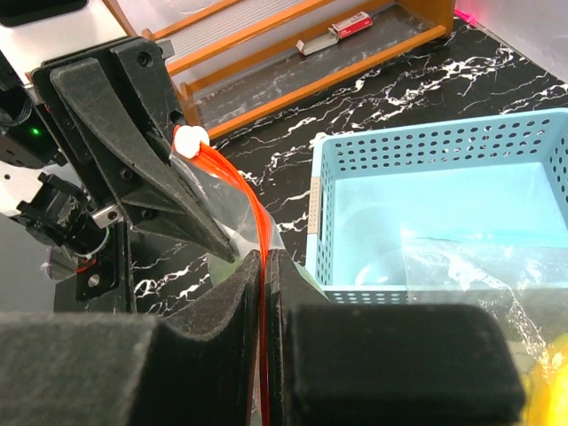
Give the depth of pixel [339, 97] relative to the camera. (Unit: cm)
61.5
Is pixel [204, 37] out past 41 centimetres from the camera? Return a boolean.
true
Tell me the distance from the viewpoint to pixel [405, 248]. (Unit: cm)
31.4
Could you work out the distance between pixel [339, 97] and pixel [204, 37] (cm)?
24.4
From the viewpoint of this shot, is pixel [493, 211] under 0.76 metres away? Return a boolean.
true
